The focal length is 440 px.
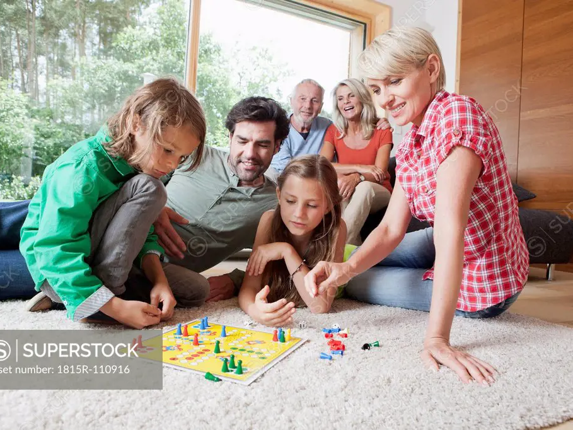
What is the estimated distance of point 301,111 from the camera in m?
2.66

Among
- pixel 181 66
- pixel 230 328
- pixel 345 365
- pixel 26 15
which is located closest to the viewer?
pixel 345 365

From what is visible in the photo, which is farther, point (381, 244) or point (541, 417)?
point (381, 244)

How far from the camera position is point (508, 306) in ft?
4.09

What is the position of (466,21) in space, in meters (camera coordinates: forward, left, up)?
(3.48, -1.43, 1.54)

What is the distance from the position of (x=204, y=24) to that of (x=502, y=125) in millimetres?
2272

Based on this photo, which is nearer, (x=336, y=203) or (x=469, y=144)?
(x=469, y=144)

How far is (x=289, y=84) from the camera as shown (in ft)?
11.8

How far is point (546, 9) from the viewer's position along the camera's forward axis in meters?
2.81

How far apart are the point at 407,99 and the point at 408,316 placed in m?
0.63

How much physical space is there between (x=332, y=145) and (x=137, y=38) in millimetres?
1581

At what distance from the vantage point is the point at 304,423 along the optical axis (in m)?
0.64

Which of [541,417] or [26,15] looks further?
[26,15]

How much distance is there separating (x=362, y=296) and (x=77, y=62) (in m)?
2.48

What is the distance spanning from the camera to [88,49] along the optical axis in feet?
9.57

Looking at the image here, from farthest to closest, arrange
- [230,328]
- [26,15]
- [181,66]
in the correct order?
[181,66]
[26,15]
[230,328]

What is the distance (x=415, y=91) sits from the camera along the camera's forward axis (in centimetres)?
101

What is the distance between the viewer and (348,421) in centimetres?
65

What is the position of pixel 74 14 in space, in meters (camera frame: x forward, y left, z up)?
(2.85, 1.34, 1.27)

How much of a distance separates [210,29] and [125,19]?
0.60 meters

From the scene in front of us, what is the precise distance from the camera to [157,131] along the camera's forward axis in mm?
1070

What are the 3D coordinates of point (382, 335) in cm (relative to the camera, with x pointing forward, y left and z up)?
(108, -24, -29)

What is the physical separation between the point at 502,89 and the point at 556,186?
0.83 metres
